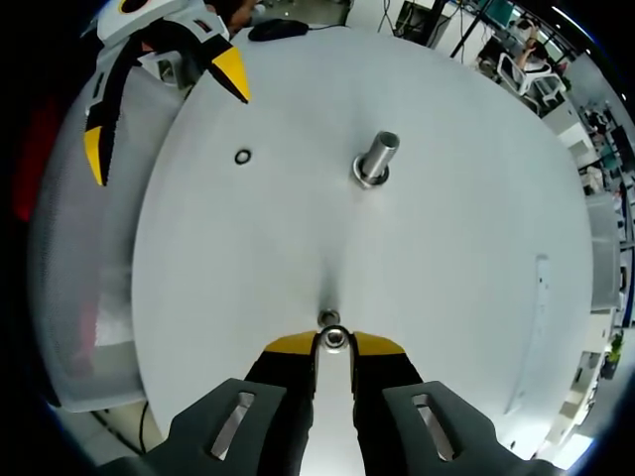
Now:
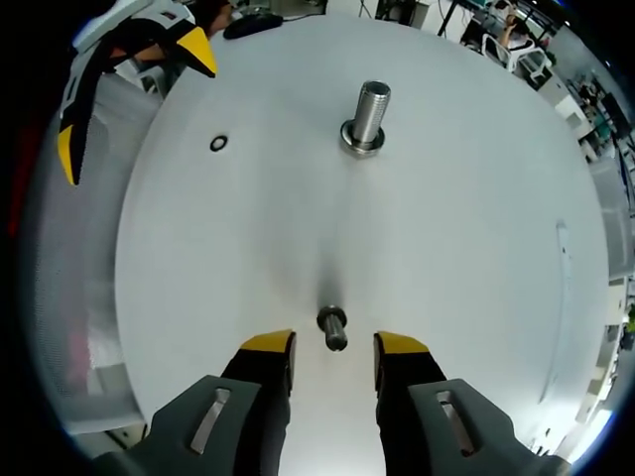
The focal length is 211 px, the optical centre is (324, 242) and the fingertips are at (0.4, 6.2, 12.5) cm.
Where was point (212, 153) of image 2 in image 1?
[236, 166]
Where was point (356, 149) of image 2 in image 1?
[363, 183]
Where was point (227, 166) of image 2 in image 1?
[248, 180]
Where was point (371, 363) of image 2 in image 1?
[348, 364]
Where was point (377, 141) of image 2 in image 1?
[382, 177]
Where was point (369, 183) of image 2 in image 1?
[371, 212]
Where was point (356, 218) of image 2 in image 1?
[357, 241]
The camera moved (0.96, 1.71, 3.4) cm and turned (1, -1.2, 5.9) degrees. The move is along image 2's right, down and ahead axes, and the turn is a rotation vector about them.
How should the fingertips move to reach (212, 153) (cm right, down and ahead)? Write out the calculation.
Match in image 1: (236, 166)
Lens distortion: too large to triangulate
Depth ≈ 16.4 cm
Right of the camera ≈ -10.4 cm
Down from the camera ≈ -8.3 cm
Offset = (right, down, depth) - fingertips = (-10.4, -8.3, 16.4) - (0.4, 6.2, 12.5) = (-10.8, -14.5, 3.9) cm
Between the fingers? no
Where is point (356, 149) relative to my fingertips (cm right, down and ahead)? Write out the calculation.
Match in image 1: (363, 183)
Lens distortion: too large to triangulate
Depth ≈ 14.9 cm
Right of the camera ≈ 2.4 cm
Down from the camera ≈ -7.1 cm
Offset = (right, down, depth) - fingertips = (2.4, -7.1, 14.9) - (0.4, 6.2, 12.5) = (2.0, -13.3, 2.4) cm
Between the fingers? no
